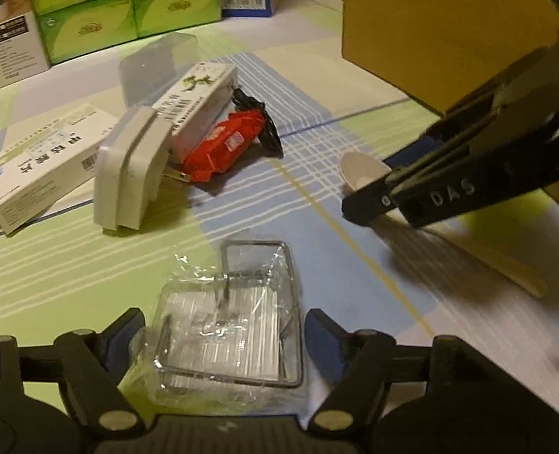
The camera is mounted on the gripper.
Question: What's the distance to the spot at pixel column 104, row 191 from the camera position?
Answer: 183 mm

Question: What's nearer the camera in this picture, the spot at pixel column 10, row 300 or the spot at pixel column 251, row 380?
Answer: the spot at pixel column 251, row 380

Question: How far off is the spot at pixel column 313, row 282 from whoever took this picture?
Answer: 194 mm

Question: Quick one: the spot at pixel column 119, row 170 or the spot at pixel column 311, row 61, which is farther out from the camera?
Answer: the spot at pixel column 311, row 61

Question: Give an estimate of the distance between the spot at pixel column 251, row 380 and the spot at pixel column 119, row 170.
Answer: 123 mm

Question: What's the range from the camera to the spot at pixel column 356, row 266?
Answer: 201 mm

